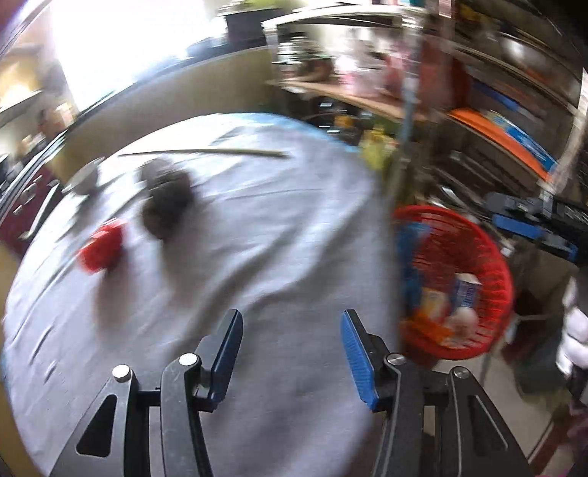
Question: So how far away from us is the thin stick @ (214, 151) in this picture?
1: 59 centimetres
2: 132 centimetres
3: 40 centimetres
4: 89 centimetres
Answer: 3

Question: Between the thin stick @ (214, 151) and the spot at pixel (483, 202), how far is it?
1: 32 centimetres
2: 60 centimetres
Answer: 2

Question: Which one is less deep in the scene, the table @ (252, 230) or the spot at pixel (234, 384)?
1: the table @ (252, 230)
2: the spot at pixel (234, 384)
Answer: 2

Question: Based on this photo, what's the distance between the spot at pixel (264, 183) and the table @ (252, 230)?
1: 5 centimetres
2: 8 centimetres
Answer: 2

Question: What's the distance to the spot at pixel (278, 375) from the camera position?
1: 16 centimetres
2: 9 centimetres
3: 29 centimetres
4: 5 centimetres
Answer: 1

Question: closer one? the spot at pixel (483, 202) / the spot at pixel (455, 302)
1: the spot at pixel (455, 302)
2: the spot at pixel (483, 202)
Answer: 1

Question: Tell me how far into the scene the spot at pixel (210, 156) sits, measured from the camera.
1: 58 centimetres
2: 26 centimetres
3: 39 centimetres
4: 17 centimetres
Answer: 3

Question: Looking at this photo, what's the depth of the spot at pixel (229, 91)?
1: 535 centimetres
2: 258 centimetres
3: 125 centimetres
4: 60 centimetres
Answer: 3

